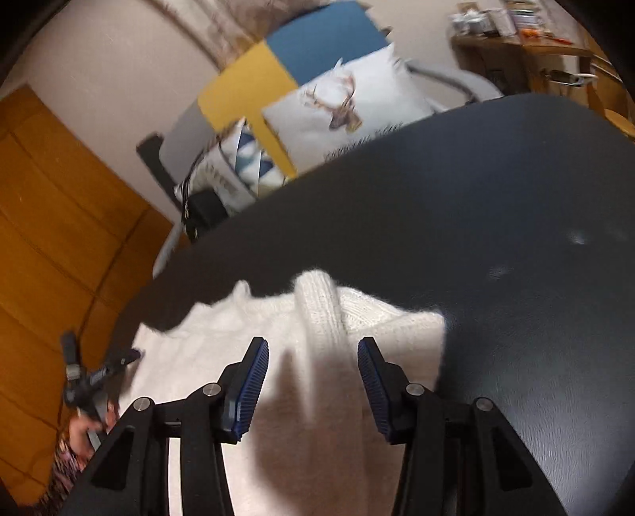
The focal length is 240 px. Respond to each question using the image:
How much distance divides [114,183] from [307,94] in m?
1.43

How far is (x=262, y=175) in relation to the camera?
84.1cm

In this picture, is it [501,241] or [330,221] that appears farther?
[330,221]

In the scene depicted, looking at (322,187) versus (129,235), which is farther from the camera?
(129,235)

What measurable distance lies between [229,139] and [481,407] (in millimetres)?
974

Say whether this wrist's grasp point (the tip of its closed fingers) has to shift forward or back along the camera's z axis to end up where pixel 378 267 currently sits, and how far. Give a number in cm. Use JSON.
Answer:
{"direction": "forward", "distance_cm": 10.3}

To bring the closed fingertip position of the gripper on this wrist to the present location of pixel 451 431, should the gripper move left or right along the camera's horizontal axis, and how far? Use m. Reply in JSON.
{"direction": "right", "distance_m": 0.047}

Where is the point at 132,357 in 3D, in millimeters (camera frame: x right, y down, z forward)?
(-329, 141, 343)

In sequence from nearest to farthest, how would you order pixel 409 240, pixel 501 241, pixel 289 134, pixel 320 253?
pixel 501 241, pixel 409 240, pixel 320 253, pixel 289 134

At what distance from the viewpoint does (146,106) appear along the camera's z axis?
87.5cm

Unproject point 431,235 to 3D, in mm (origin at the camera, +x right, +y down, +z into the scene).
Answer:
(114, -43, 215)

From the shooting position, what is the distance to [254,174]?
0.83 metres

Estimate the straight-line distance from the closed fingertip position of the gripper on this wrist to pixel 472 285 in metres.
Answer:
0.14

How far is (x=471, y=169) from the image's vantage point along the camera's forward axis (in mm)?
226

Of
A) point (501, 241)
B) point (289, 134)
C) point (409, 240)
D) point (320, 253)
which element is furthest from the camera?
point (289, 134)

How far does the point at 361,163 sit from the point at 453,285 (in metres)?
0.27

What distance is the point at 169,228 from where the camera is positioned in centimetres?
154.7

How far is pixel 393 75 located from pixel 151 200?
1657 millimetres

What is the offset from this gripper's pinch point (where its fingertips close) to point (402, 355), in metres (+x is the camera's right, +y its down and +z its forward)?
(0.062, 0.017, 0.030)

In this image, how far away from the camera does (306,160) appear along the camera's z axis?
0.77 m

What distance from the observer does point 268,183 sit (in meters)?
0.86

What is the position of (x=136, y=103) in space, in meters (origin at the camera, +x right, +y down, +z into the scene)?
(-0.996, -0.997, 0.838)

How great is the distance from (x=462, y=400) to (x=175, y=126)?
1.34 metres

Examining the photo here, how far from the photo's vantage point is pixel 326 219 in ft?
1.07

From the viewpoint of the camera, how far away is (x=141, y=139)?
1.03 m

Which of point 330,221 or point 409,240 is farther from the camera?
point 330,221

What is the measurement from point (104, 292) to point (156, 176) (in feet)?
2.37
